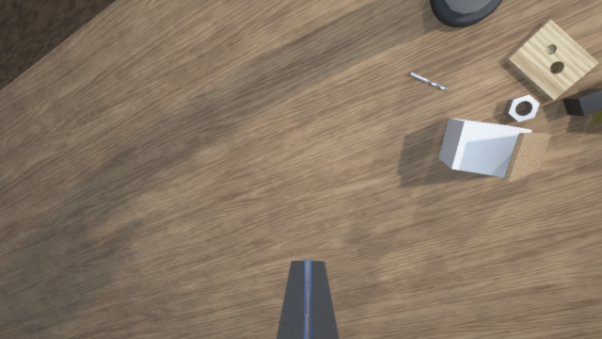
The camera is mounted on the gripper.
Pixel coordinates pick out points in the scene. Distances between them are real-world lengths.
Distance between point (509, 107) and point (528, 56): 0.067 metres
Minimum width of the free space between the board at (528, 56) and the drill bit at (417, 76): 0.078 metres
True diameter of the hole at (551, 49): 0.013 metres
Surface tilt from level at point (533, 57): 0°
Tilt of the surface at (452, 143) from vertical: 0°
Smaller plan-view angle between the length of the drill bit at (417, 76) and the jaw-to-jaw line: 25°
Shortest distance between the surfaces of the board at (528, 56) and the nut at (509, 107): 0.016 metres
